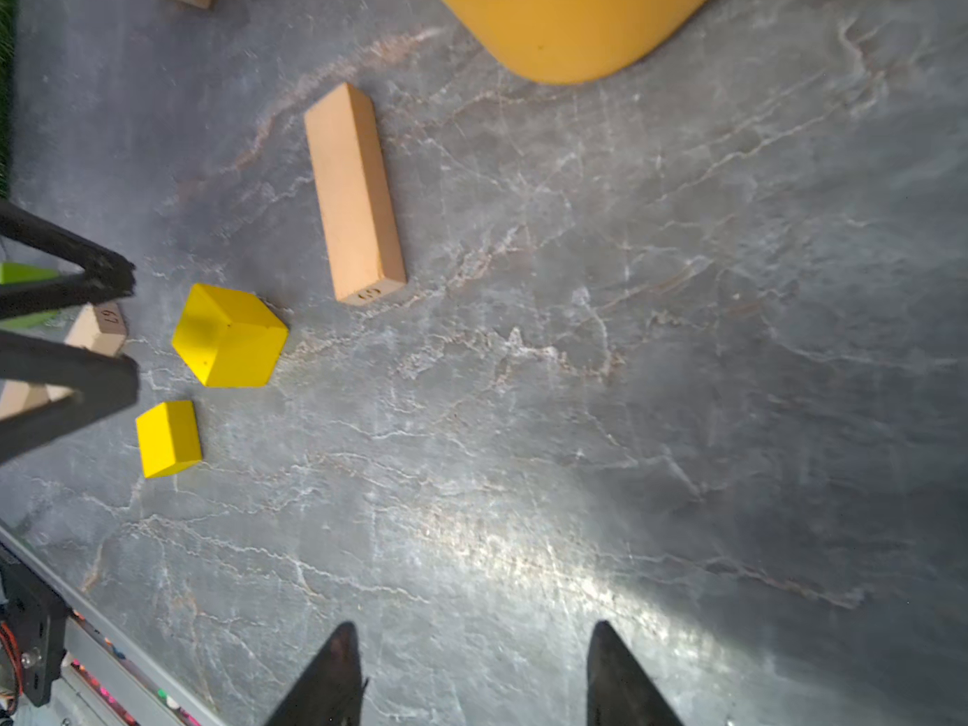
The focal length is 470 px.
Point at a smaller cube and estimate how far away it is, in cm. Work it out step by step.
Location: (169, 436)
Opposite edges: (162, 403), (174, 473)
Size in the image = sqrt((174 - 162)^2 + (473 - 403)^2) = 71 px
Actual size ≈ 3.3 cm
Depth = focal length * actual size / size in the image = 470 * 3.3 / 71 = 21.8 cm
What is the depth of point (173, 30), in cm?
25.7
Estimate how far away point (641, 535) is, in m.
0.139
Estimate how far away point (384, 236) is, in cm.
17.2
